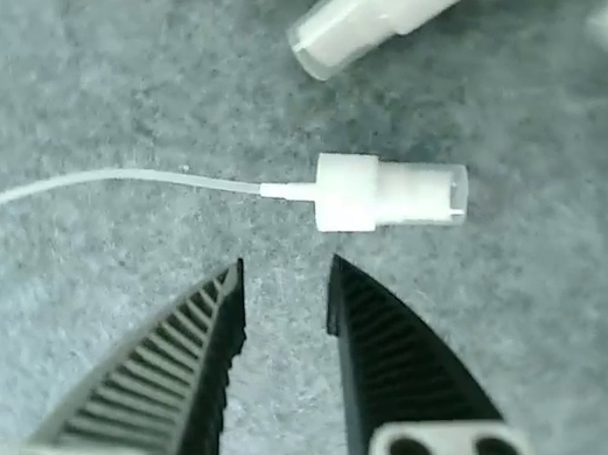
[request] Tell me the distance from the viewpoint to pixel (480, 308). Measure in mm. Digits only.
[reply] 173
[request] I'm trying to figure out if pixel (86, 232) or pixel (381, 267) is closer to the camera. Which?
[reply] pixel (381, 267)
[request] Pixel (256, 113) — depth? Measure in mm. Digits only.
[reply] 174
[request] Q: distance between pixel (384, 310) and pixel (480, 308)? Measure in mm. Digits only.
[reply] 72
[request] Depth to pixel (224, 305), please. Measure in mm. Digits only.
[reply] 117
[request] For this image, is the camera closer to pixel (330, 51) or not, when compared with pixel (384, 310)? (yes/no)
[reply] no
